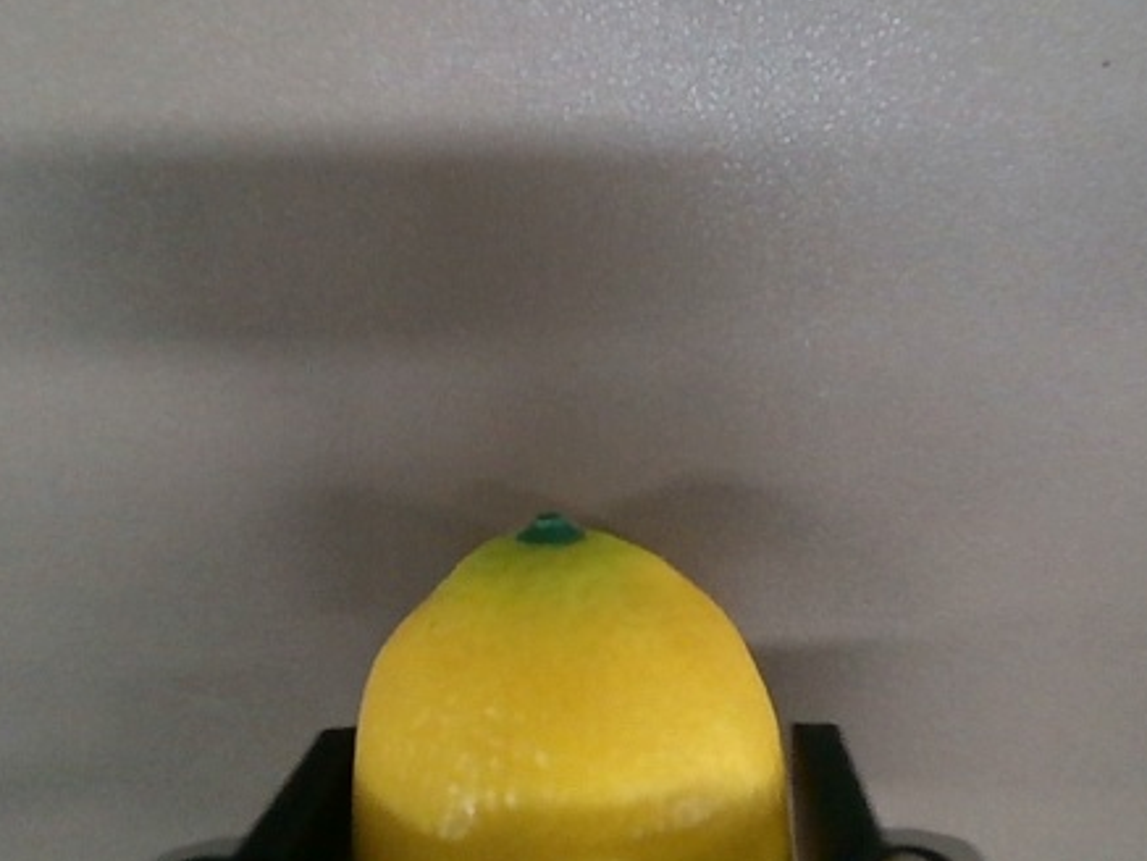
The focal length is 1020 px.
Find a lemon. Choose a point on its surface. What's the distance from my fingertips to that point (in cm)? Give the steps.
Where the fingertips would meet: at (580, 767), depth ≈ 16.4 cm
Lemon: at (573, 846), depth ≈ 11.2 cm
Forward = object depth - fingertip depth = 11.2 - 16.4 = -5.2 cm
Right of the fingertips ≈ 0.3 cm
Down from the fingertips ≈ -1.0 cm
Total distance = √(forward² + right² + down²) = √((-5.2)² + 0.3² + (-1.0)²) = 5.3 cm
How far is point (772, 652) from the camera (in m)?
0.171
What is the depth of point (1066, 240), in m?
0.157
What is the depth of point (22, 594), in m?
0.159
